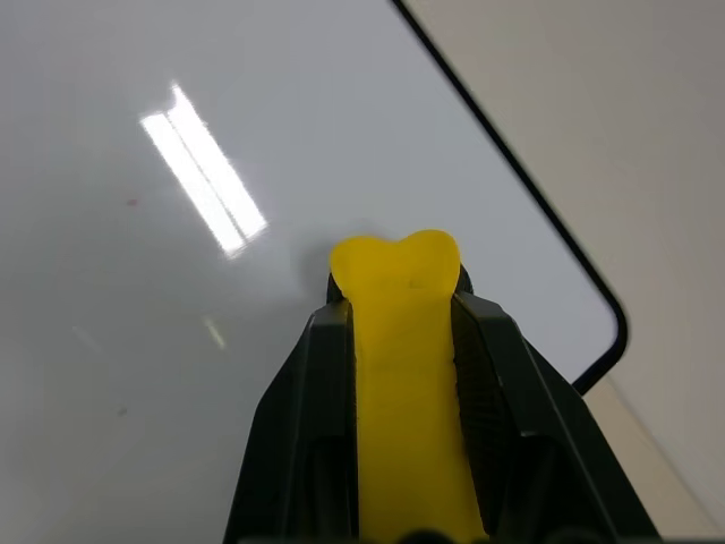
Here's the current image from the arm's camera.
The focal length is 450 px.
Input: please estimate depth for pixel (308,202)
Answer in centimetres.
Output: Along the camera's viewing axis, pixel (308,202) is 13.3cm out.
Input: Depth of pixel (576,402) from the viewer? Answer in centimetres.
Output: The z-distance from the camera to pixel (576,402) is 6.6cm.
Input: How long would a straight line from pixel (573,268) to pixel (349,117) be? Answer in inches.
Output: The Euclidean distance from pixel (573,268) to pixel (349,117) measures 3.3in.
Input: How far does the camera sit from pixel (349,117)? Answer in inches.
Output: Looking through the camera, pixel (349,117) is about 5.4in away.
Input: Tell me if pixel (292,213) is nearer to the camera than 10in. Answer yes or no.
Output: Yes
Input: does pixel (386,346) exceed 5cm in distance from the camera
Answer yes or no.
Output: Yes
